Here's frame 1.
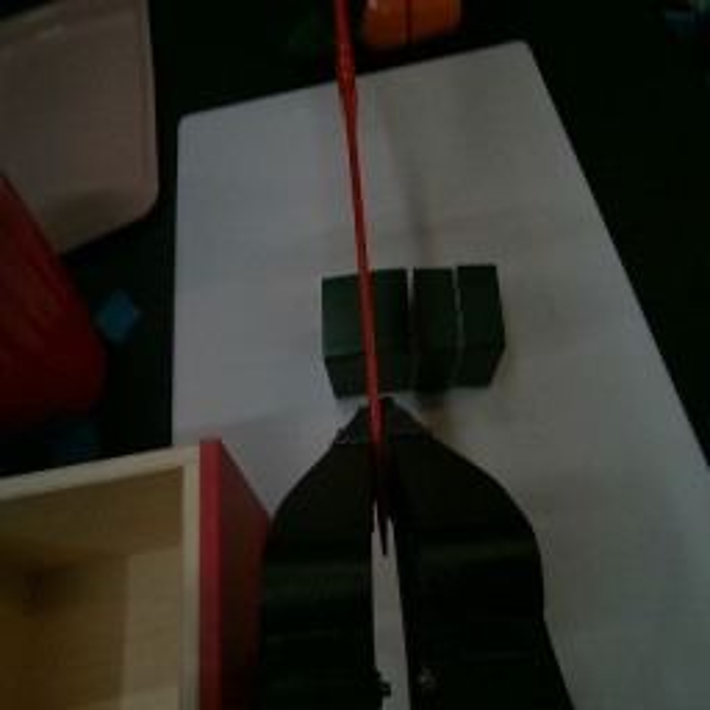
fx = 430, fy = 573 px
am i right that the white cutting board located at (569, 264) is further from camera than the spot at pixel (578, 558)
yes
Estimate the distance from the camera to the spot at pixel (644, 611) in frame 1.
roughly 17.3cm
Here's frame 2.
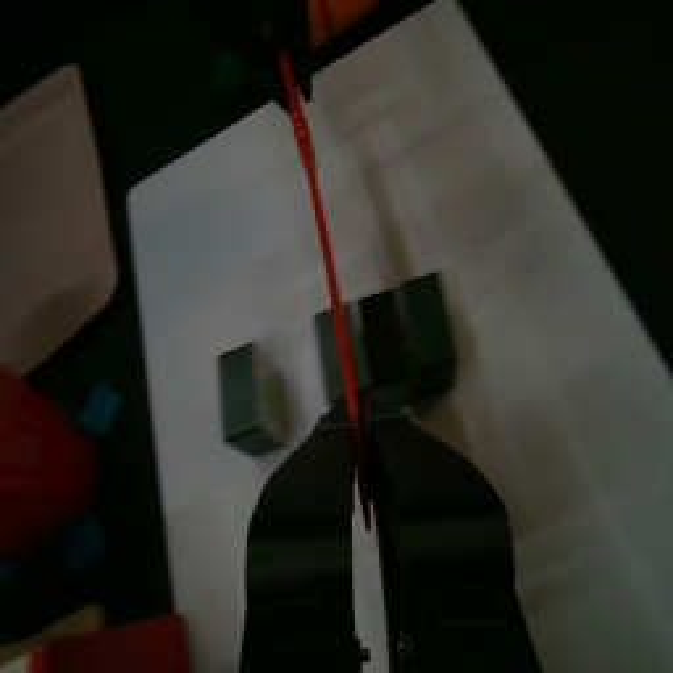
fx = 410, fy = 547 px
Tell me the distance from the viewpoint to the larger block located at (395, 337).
roughly 18.1cm
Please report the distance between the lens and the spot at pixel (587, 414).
roughly 18.0cm
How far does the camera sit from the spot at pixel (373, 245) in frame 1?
roughly 25.8cm
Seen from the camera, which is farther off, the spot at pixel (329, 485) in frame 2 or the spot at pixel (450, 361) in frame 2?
the spot at pixel (450, 361) in frame 2
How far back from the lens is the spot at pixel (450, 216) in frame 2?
roughly 23.0cm
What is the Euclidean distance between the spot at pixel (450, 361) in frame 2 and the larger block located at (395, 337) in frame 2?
roughly 2.5cm
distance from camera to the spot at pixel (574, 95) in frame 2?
roughly 23.6cm
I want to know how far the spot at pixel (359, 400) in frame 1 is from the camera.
roughly 21.6cm
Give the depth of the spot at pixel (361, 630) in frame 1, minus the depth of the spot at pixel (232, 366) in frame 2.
-12.6cm
